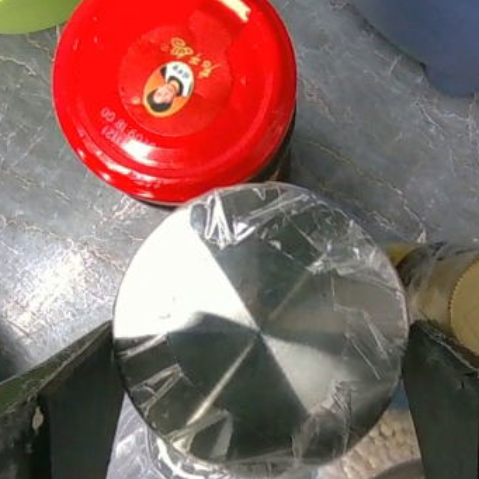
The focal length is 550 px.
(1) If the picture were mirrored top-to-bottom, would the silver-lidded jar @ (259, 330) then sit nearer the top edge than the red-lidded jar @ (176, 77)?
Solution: yes
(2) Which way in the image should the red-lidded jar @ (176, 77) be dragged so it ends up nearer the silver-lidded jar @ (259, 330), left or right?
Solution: right
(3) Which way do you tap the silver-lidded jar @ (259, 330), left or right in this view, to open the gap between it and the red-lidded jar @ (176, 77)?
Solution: right
